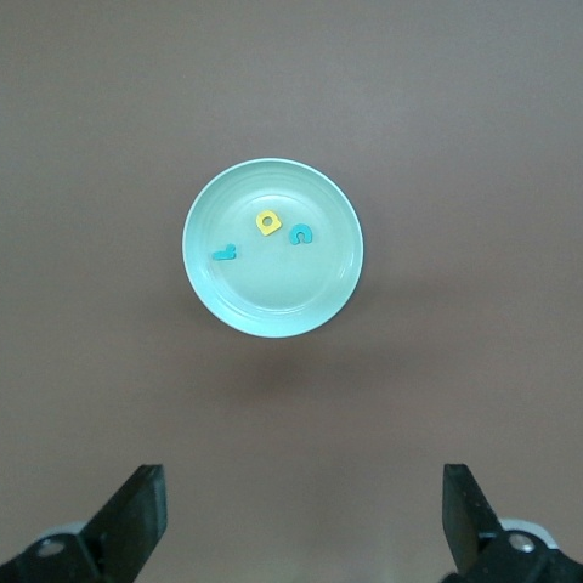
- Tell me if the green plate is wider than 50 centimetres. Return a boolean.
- false
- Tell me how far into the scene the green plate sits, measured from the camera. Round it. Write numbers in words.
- fifty-five centimetres
